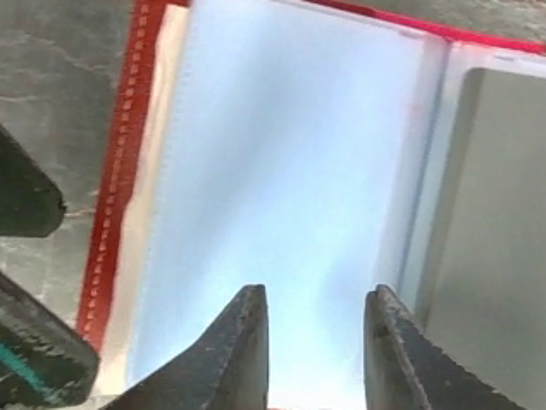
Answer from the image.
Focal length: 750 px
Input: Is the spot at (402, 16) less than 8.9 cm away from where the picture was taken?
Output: No
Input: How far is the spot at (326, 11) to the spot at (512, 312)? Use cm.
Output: Roughly 8.1 cm in a straight line.
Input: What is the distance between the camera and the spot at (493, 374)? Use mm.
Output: Looks like 170 mm.
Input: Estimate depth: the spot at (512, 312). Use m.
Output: Approximately 0.168 m.
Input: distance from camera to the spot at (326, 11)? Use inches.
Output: Somewhere near 6.7 in.
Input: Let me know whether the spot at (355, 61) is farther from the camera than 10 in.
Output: No
